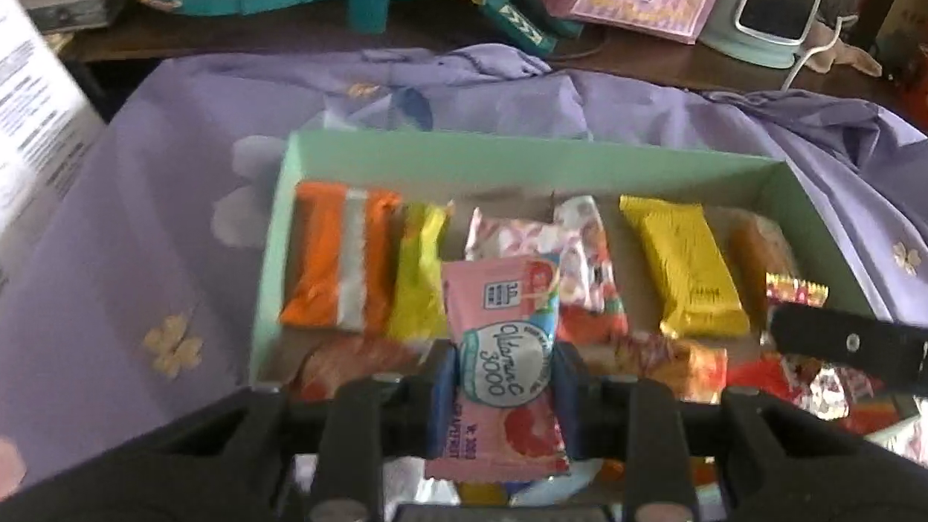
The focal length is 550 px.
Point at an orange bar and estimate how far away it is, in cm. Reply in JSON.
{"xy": [329, 264], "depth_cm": 30.3}
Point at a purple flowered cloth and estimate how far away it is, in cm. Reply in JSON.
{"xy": [122, 264], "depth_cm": 29.3}
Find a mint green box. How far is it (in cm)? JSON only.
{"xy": [538, 157], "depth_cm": 37.1}
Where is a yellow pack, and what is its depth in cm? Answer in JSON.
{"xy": [683, 264], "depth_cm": 35.4}
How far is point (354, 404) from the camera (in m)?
0.087
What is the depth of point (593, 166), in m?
0.385
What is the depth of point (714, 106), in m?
0.540
